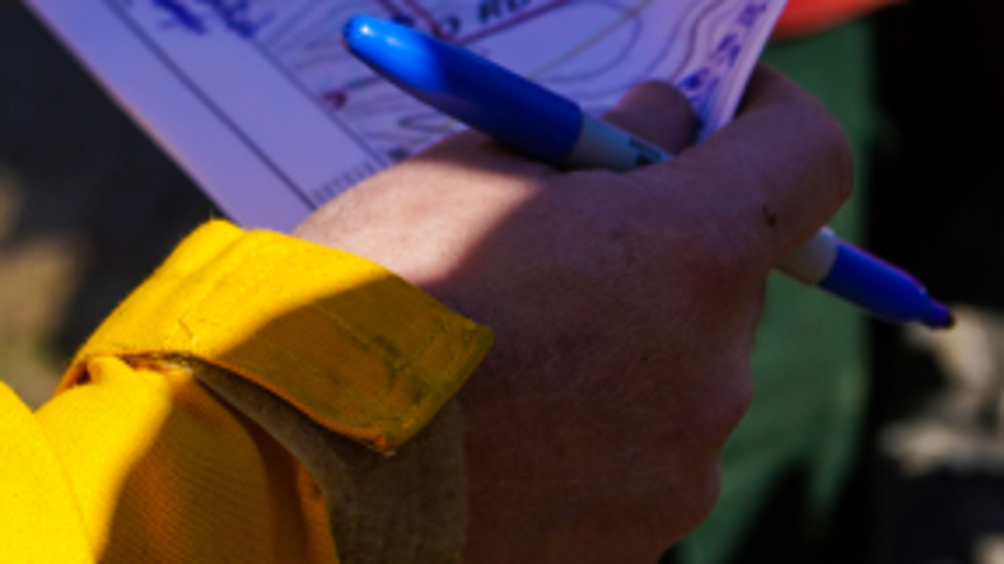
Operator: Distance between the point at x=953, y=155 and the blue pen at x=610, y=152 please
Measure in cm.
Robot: It comes to 51.2 cm.
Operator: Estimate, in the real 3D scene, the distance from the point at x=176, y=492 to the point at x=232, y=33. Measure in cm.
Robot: It's about 16.6 cm.
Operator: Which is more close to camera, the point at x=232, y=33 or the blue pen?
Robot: Should be the blue pen.
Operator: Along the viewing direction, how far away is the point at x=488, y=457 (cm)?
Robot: That's 47.3 cm.
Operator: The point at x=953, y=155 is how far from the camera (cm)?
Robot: The point at x=953, y=155 sits about 95.2 cm away.
